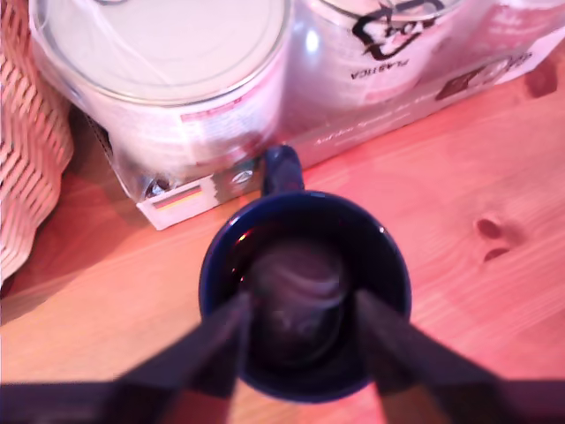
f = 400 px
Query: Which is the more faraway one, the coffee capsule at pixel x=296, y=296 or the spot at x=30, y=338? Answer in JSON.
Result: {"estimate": "spot at x=30, y=338"}
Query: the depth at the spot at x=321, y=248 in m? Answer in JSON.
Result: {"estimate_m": 0.186}
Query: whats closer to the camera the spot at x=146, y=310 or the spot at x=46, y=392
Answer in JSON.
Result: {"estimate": "spot at x=46, y=392"}
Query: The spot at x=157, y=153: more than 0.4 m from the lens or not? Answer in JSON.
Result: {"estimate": false}
